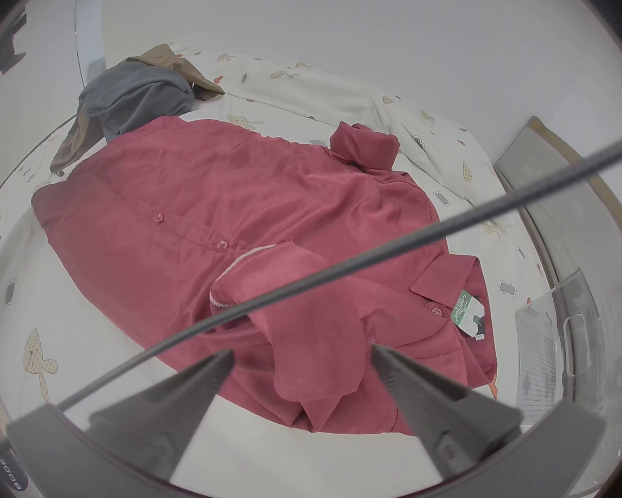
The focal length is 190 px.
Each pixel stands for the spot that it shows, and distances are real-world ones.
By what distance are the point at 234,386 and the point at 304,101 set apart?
1.926 feet

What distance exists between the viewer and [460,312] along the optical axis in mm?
182

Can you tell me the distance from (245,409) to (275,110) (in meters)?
0.581

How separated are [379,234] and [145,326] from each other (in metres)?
0.267

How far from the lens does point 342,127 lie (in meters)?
0.284

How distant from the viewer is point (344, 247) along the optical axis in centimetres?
21.2

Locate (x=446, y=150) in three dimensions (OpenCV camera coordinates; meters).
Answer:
(0.327, -0.240, 0.368)

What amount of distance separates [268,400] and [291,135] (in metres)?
0.420

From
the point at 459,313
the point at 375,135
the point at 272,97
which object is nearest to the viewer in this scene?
the point at 459,313

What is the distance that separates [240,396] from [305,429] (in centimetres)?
5.4

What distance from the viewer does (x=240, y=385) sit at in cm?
11.0

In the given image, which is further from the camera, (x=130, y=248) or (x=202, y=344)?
(x=130, y=248)

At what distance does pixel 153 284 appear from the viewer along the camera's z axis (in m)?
0.138

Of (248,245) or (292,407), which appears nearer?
(292,407)

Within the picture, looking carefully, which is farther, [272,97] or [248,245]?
[272,97]

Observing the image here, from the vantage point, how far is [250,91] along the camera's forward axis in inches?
18.19

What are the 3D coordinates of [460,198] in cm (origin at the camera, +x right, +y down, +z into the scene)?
(36.5, -12.7, 38.2)

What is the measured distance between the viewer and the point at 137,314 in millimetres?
120

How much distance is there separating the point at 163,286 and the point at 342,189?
0.235m

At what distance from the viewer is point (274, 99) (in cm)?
44.5

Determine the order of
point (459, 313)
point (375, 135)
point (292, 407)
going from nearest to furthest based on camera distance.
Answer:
point (292, 407), point (459, 313), point (375, 135)

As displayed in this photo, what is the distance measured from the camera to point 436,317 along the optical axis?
0.166 metres

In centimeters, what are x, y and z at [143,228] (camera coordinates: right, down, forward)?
(-18.8, -2.5, 16.5)
